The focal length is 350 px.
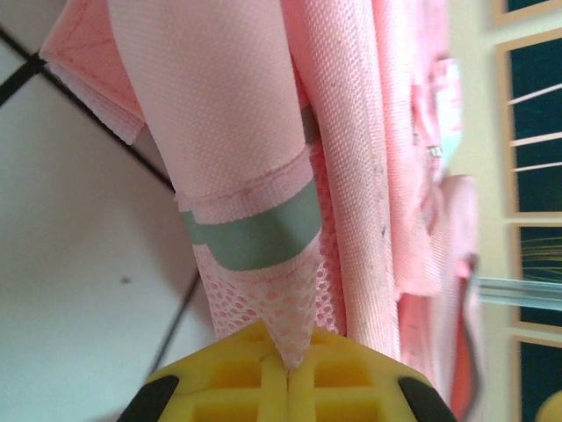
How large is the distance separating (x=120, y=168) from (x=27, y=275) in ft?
0.157

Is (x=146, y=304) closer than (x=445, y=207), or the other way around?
(x=146, y=304)

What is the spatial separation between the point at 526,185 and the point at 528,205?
5.3cm

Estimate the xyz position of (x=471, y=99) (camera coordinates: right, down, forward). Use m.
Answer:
(0.242, -0.142, 0.433)

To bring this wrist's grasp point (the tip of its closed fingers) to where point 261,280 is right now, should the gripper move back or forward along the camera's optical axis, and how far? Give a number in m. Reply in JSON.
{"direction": "back", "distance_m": 0.032}

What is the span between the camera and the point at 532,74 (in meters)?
0.390

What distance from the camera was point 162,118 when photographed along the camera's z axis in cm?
5.4

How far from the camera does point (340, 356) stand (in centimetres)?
7.2

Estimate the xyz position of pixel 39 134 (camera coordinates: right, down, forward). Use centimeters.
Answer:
(-7.7, -2.5, 11.0)

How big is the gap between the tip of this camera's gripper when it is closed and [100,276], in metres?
0.075

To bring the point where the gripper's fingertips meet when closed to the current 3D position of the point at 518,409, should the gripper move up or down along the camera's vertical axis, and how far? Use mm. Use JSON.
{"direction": "down", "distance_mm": 339}

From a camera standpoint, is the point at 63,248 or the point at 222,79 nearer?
the point at 222,79

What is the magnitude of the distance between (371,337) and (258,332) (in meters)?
0.039

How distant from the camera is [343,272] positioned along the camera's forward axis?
0.321 feet

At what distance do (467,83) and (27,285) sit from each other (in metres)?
0.472

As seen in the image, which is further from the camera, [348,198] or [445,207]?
[445,207]

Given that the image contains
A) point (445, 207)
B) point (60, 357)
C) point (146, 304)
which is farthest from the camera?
point (445, 207)

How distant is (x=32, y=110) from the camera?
109 mm

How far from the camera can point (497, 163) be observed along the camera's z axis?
1.660 feet

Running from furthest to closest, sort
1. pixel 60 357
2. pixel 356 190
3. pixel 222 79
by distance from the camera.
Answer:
pixel 60 357
pixel 356 190
pixel 222 79

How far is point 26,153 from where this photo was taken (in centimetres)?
10.8

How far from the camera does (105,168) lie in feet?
0.419

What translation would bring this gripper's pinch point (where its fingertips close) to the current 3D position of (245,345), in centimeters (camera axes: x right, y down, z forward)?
(-0.9, -0.5, -1.8)

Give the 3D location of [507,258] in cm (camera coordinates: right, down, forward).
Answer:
(46.1, 9.2, 69.4)

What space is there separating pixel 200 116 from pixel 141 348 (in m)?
0.118

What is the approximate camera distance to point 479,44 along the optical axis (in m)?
0.377

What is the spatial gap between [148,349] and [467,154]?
510 mm
